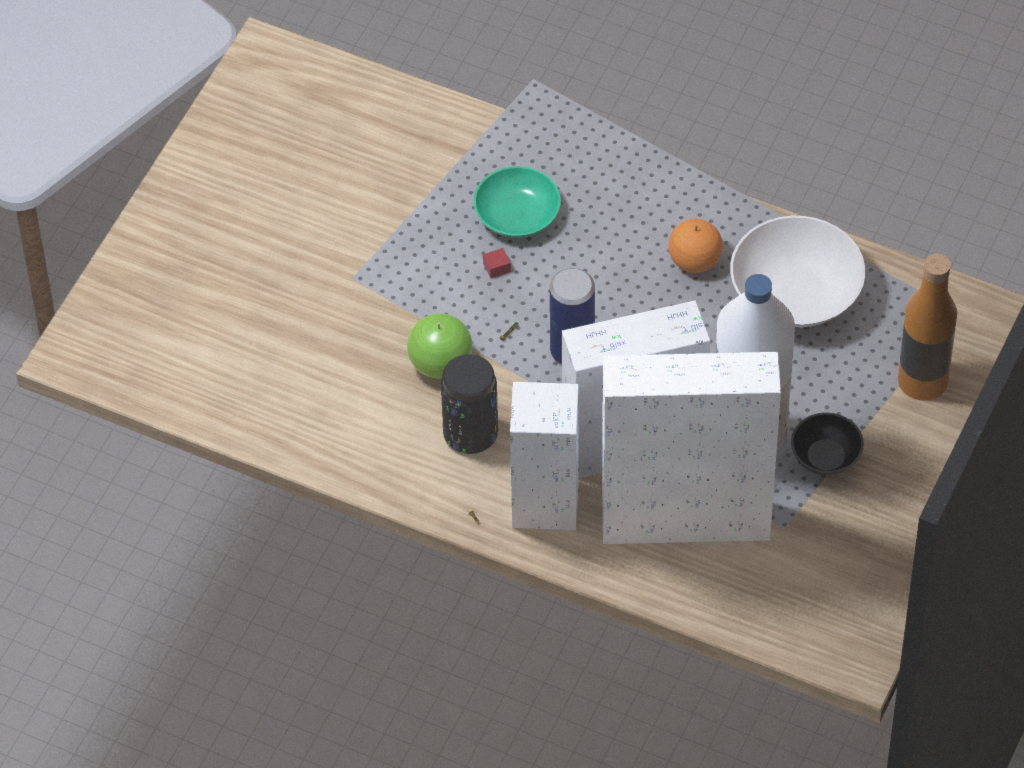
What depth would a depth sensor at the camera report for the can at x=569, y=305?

Depth: 15.5 feet.

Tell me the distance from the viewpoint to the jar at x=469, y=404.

The camera is 15.4 feet from the jar at x=469, y=404.

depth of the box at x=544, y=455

Approximately 15.0 feet.

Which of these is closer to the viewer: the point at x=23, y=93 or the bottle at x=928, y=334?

The bottle at x=928, y=334, by the look of it.

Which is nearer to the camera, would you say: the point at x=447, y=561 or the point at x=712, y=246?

Closer: the point at x=712, y=246

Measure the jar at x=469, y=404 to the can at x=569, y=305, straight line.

Roughly 0.6 feet.

